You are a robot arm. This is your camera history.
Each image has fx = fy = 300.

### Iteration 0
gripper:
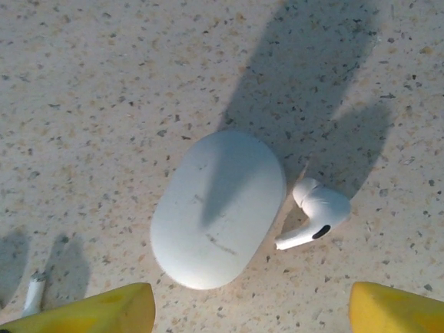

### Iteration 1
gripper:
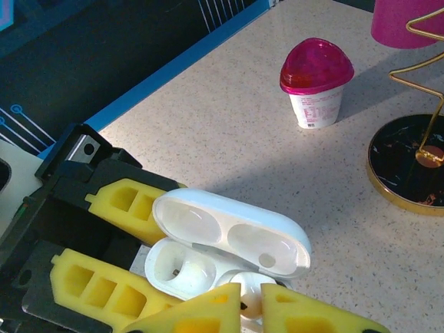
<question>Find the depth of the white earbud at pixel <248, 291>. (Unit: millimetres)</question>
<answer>98 mm</answer>
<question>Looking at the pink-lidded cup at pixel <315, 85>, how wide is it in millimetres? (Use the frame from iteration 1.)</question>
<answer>93 mm</answer>
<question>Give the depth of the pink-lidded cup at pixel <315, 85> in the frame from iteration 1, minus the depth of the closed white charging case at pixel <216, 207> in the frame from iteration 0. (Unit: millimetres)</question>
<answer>291 mm</answer>
